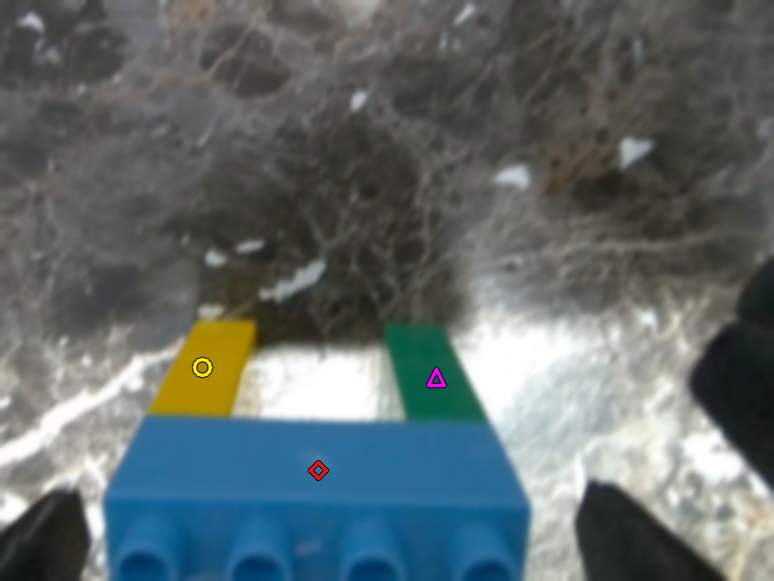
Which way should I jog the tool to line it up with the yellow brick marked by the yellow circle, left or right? For the yellow brick marked by the yellow circle, it's left.
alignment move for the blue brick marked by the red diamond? Roughly 0.0 in to the left and 0.8 in up.
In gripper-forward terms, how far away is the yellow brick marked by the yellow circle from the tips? 0.8 in.
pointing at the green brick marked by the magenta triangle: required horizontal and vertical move 0.9 in to the right and 0.5 in up, then it's aligned.
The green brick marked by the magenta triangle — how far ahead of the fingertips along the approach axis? About 0.7 in.
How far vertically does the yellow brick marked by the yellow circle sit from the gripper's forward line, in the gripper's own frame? 0.5 in up.
